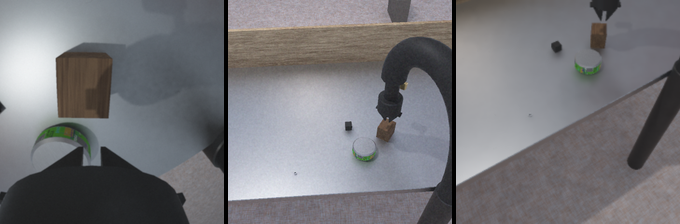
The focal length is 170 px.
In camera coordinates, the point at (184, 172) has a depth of 54.2 in.
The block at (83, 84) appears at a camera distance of 5.8 in.
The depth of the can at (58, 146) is 7.9 in.
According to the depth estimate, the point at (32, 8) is 6.2 in from the camera.
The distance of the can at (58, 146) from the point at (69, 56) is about 4.4 in.
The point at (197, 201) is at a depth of 66.4 in.
